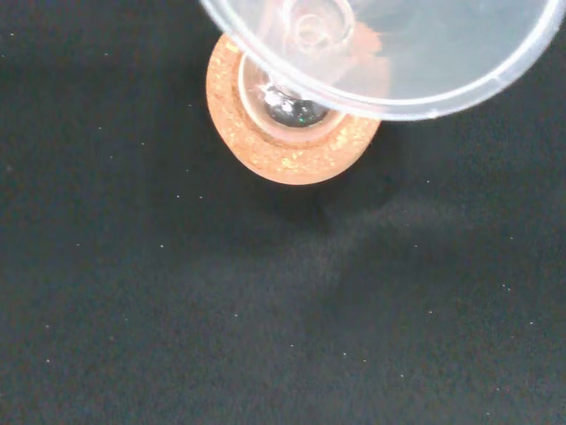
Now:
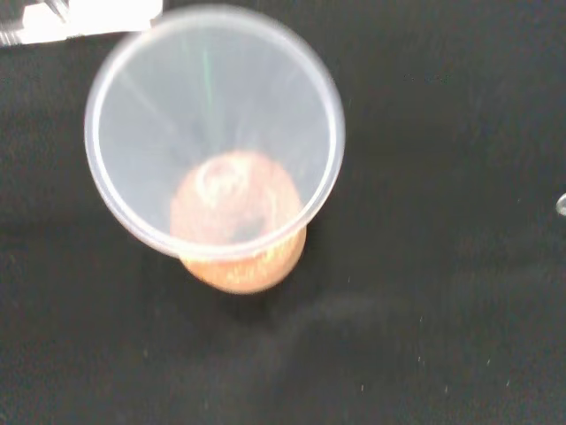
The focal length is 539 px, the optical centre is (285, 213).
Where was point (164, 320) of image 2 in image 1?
[186, 208]
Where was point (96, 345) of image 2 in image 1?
[96, 230]
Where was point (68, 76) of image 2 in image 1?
out of view
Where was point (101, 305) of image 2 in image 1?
[103, 180]
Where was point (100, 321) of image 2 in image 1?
[101, 200]
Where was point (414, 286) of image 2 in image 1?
[510, 198]
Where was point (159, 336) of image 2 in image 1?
[178, 226]
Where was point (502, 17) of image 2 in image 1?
out of view
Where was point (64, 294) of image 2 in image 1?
[53, 160]
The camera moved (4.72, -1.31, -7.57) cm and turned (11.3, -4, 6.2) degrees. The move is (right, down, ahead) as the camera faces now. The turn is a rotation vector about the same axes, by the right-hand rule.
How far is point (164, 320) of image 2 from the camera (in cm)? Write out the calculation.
Match in image 1: (186, 208)
Lens distortion: small
Corrected for the turn = (186, 208) rotated by (-11.3, 4, -6.2) degrees = (229, 324)
Disparity in x = 229 − 164 = 65 px
Pixels from centre = 229 − 285 = -56 px
Depth = (focal length × move right − pixels from centre × move ahead) / disparity = (539 × 4.72 − (-56) × (-7.57)) / 65 = (2544.08 − 423.92) / 65 = 2120.16 / 65 = 32.6 cm
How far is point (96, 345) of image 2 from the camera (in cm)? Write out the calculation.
Match in image 1: (96, 230)
Lens distortion: small
Corrected for the turn = (96, 230) rotated by (-11.3, 4, -6.2) degrees = (141, 356)
Disparity in x = 141 − 96 = 45 px
Pixels from centre = 141 − 285 = -144 px
Depth = (focal length × move right − pixels from centre × move ahead) / disparity = (539 × 4.72 − (-144) × (-7.57)) / 45 = (2544.08 − 1090.08) / 45 = 1454 / 45 = 32.3 cm
